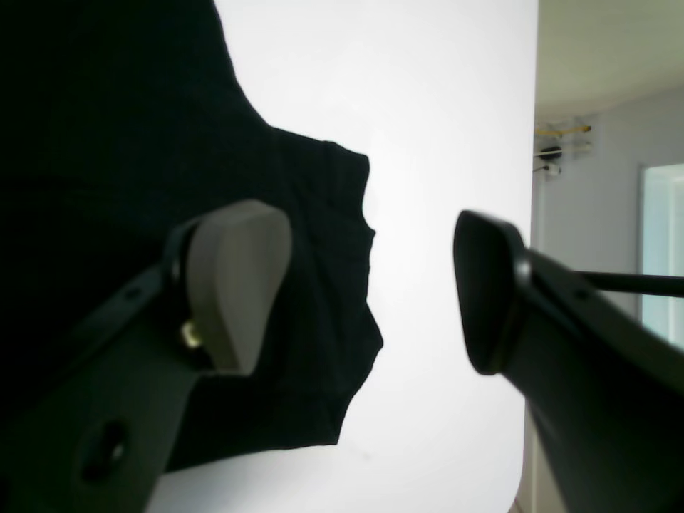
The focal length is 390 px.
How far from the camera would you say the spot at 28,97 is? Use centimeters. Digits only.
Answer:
12.3
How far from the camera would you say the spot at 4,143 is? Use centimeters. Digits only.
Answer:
12.0
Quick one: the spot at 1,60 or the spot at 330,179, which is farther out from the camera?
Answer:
spot at 330,179
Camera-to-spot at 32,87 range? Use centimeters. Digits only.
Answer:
12.3
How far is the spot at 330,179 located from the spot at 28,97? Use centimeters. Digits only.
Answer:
12.6
